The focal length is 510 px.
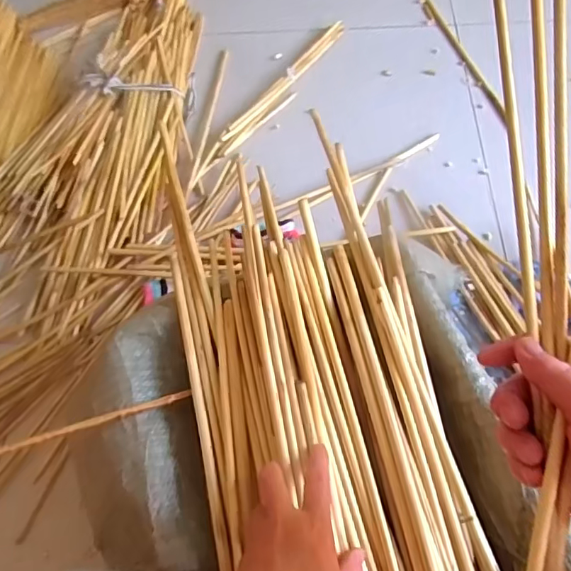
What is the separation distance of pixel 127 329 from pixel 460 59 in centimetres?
95.1

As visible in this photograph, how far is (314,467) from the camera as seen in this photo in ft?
1.304

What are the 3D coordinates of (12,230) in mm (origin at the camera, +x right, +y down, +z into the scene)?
(-515, -103, 966)

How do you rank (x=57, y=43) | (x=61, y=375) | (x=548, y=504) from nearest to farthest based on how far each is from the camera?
1. (x=548, y=504)
2. (x=61, y=375)
3. (x=57, y=43)

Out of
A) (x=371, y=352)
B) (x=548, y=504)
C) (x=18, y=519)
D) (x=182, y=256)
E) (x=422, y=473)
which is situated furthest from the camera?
(x=18, y=519)

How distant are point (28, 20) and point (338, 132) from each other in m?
0.804

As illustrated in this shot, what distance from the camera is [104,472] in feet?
1.641

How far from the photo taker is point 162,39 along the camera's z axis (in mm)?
1123

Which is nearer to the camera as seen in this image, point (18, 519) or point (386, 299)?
point (386, 299)

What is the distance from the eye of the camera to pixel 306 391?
466 millimetres

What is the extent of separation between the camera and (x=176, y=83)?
43.20 inches

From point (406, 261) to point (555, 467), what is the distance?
308mm

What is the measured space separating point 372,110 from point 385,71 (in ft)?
0.272

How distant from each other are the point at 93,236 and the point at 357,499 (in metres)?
0.683

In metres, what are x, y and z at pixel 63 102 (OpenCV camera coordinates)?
(-0.494, -0.407, 1.140)

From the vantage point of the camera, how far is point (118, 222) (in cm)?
92.8

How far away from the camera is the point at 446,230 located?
35.29 inches

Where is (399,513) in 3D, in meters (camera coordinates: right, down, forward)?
(0.095, 0.189, 0.424)

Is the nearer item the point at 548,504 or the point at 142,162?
the point at 548,504

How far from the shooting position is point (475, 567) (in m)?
0.428

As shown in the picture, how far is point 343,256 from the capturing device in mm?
550

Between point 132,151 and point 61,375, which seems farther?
point 132,151

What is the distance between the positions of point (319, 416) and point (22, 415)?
0.557 meters
